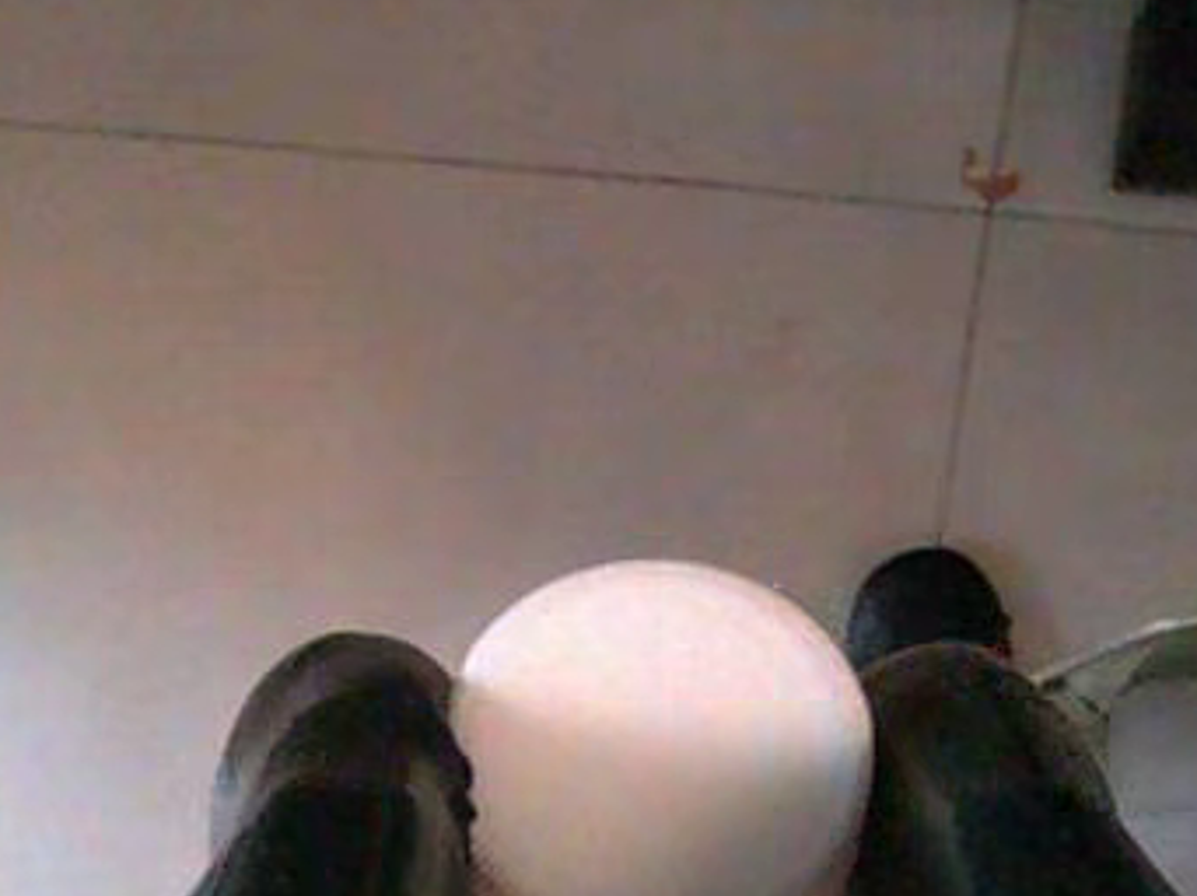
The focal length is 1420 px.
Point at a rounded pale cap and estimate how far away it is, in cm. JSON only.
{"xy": [663, 757], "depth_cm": 8.8}
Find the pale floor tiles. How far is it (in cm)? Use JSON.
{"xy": [201, 397], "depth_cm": 66.2}
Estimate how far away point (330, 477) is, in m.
0.65
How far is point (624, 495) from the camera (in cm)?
63.4
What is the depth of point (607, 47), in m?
0.62
